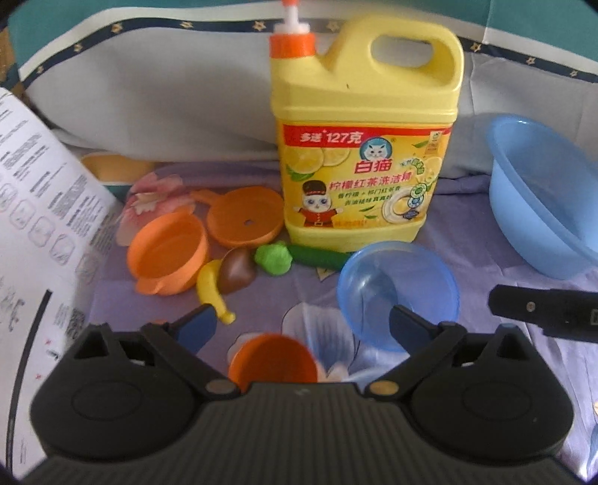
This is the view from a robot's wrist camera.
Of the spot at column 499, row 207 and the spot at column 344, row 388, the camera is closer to the spot at column 344, row 388.
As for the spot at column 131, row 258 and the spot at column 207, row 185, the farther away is the spot at column 207, row 185.
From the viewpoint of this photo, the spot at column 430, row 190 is 23.9 centimetres away.
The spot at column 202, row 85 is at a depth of 26.7 centimetres.
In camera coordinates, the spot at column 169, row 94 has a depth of 27.0 centimetres.
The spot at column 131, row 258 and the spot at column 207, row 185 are 13.8 centimetres apart.
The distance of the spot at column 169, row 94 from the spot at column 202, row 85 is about 4.4 centimetres.
